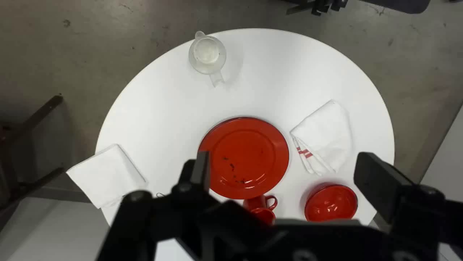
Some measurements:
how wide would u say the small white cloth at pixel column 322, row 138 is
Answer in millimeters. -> I'd say 167 mm.
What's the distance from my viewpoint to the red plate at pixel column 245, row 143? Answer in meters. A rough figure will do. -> About 0.75 m from the camera.
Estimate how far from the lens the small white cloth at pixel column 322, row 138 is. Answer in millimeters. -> Roughly 769 mm.
